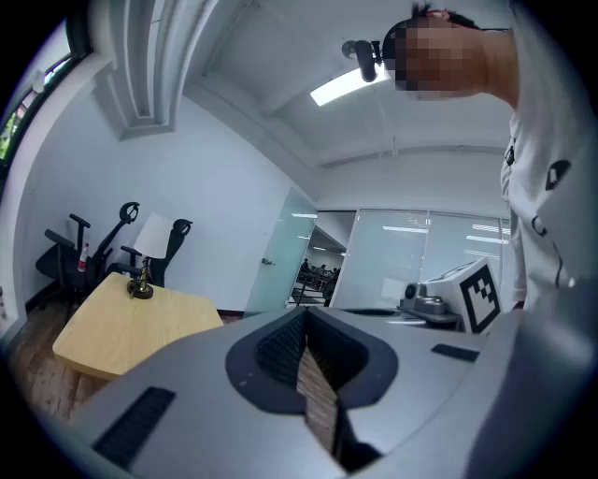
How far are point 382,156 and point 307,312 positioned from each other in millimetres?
3096

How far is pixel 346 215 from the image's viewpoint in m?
3.04

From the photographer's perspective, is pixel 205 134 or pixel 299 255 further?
pixel 299 255

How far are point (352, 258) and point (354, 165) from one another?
1.94 metres

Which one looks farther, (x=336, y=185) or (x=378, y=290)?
(x=336, y=185)

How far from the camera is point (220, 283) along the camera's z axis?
1714mm

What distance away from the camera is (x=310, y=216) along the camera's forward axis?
279.9 centimetres

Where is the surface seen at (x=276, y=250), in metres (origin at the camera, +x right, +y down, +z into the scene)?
(-0.416, 0.196, 2.303)

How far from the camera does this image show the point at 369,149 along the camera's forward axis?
6.845 feet

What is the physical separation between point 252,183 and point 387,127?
2.23 meters

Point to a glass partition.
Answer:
(279,252)

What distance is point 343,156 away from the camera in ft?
8.03

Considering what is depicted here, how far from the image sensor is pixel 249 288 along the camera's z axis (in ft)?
6.59

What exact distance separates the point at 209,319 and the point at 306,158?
299.5cm

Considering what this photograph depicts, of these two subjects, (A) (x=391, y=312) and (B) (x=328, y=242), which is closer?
(A) (x=391, y=312)

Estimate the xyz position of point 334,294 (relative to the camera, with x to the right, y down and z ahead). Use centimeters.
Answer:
(50.4, 86.1, 206.1)

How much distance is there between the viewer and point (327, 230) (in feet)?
11.27

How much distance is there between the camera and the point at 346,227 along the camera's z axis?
3686mm
